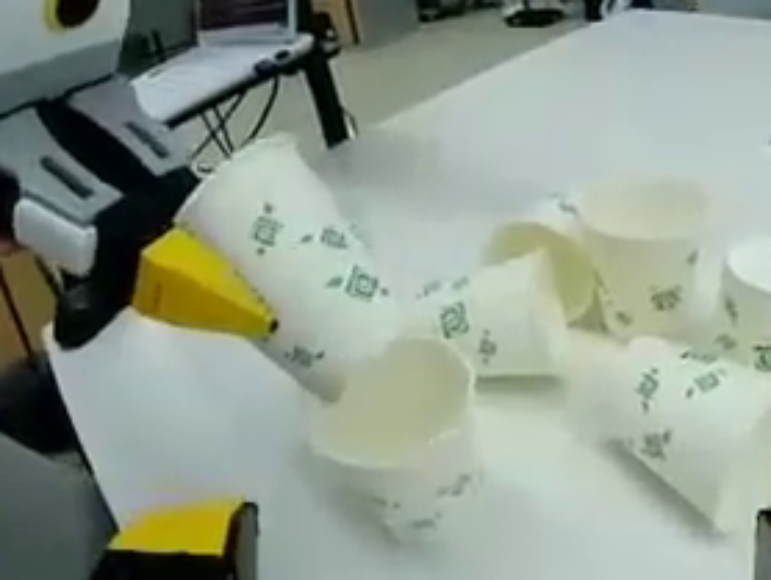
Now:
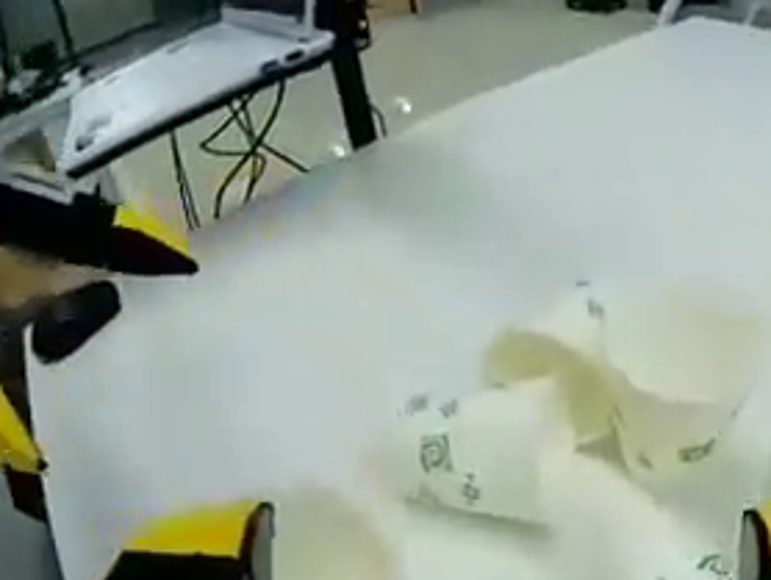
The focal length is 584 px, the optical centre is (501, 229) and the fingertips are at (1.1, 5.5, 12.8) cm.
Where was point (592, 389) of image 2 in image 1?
[574, 263]
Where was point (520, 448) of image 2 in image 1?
[524, 312]
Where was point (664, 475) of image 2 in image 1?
[643, 325]
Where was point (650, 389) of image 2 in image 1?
[622, 234]
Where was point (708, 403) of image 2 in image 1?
[673, 238]
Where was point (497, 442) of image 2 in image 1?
[505, 306]
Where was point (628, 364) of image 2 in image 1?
[601, 222]
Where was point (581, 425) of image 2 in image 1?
[569, 301]
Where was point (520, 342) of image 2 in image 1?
[511, 231]
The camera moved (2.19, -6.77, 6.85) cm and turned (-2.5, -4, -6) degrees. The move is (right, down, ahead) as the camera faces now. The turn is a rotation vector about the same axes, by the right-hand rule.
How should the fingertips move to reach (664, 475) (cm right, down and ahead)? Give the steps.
Same point in image 1: (643, 325)
Lens distortion: too large to triangulate
Depth ≈ 26.8 cm
Right of the camera ≈ 8.2 cm
Down from the camera ≈ 12.4 cm
Offset = (right, down, depth) − fingertips = (8.2, 12.4, 26.8) − (1.1, 5.5, 12.8) = (7.1, 6.9, 14.0) cm
Between the fingers? no
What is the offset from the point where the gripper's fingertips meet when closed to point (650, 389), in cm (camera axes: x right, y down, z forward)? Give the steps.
Same point in image 1: (622, 234)
Lens distortion: small
With the camera's turn undone = (622, 234) rotated by (2.5, 4, 6) degrees = (665, 223)
Disparity in y = 223 − 389 = -166 px
Pixels from centre = 223 − 229 = -6 px
Depth = (focal length × move down − pixels from centre × move ahead) / disparity = (584 × (-6.77) − (-6) × 6.85) / (-166) = (-3953.68 − (-41.1)) / (-166) = -3912.58 / (-166) = 23.6 cm
Right of the camera ≈ 6.3 cm
Down from the camera ≈ 6.8 cm
Offset = (right, down, depth) − fingertips = (6.3, 6.8, 23.6) − (1.1, 5.5, 12.8) = (5.2, 1.3, 10.8) cm
Between the fingers? no
